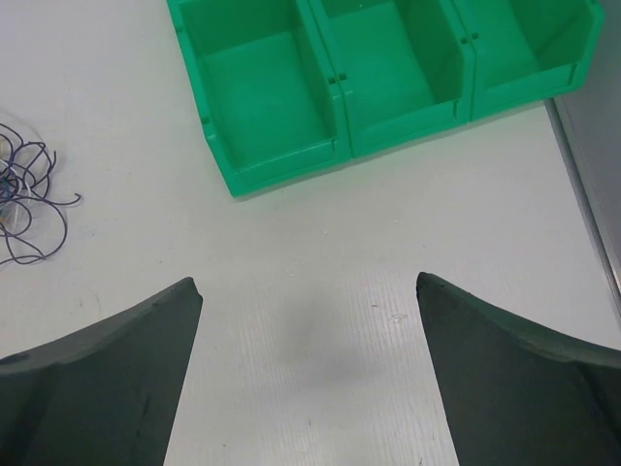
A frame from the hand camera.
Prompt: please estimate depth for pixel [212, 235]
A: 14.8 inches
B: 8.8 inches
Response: A

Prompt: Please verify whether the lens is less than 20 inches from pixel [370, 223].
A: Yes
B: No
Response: A

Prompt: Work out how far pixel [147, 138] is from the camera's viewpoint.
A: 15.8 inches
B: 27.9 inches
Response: A

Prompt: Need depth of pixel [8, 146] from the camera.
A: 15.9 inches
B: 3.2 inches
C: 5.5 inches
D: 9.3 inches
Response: A

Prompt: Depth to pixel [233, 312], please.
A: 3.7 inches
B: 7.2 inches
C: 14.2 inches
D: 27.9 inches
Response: C

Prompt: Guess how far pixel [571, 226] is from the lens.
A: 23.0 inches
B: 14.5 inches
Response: B

